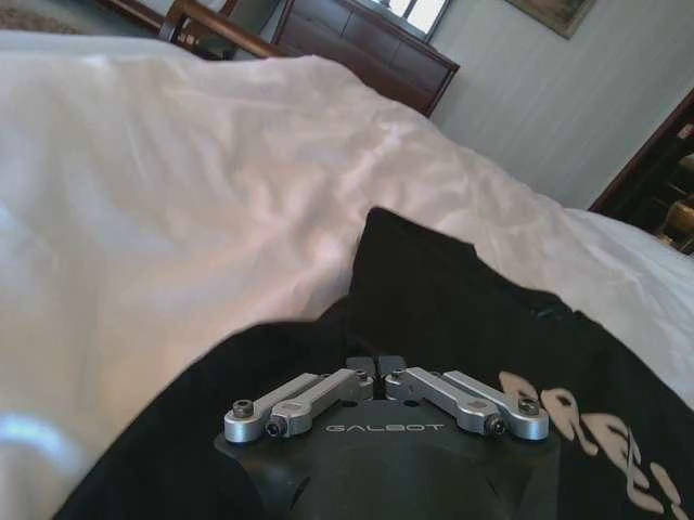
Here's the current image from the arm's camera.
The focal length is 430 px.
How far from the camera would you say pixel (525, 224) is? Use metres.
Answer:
approximately 0.837 metres
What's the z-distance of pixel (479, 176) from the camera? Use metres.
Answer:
approximately 1.041 metres
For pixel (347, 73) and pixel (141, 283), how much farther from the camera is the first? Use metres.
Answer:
approximately 1.139 metres
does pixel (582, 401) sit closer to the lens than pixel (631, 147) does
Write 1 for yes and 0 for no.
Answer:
1
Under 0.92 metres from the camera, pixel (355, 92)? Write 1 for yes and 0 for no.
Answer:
0
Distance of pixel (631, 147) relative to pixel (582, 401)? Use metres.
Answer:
approximately 3.665 metres
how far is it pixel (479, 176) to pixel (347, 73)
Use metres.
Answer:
approximately 0.600 metres
